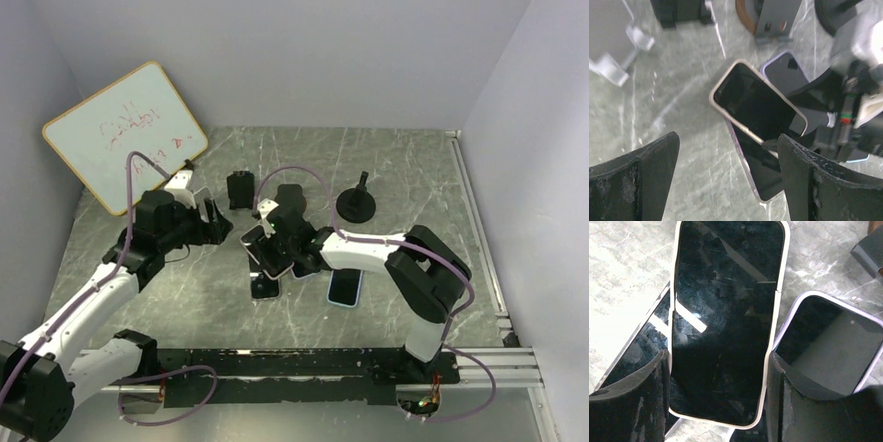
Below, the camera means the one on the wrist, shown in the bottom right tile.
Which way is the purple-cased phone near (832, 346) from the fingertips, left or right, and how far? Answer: Right 8.3 cm.
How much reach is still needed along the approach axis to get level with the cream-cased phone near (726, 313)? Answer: 1.5 cm.
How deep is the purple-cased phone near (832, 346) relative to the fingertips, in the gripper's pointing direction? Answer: 0.7 cm.
